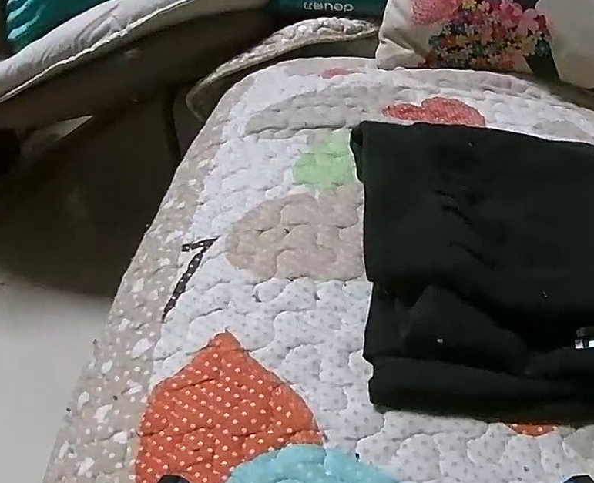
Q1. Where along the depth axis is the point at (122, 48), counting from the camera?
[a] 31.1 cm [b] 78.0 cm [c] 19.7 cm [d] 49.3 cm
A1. [d]

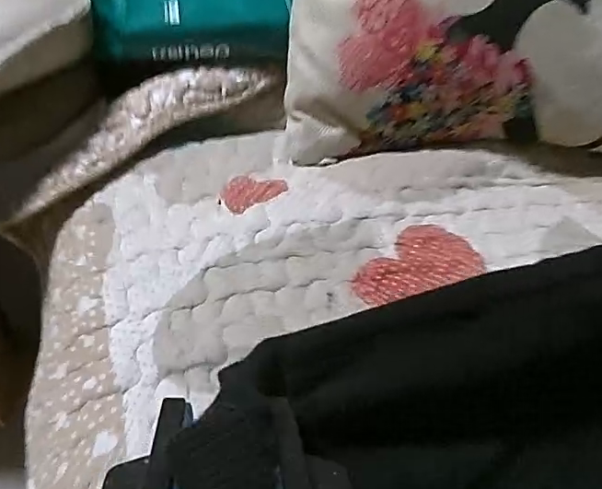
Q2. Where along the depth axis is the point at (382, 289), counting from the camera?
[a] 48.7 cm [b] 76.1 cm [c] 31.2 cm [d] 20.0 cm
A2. [c]

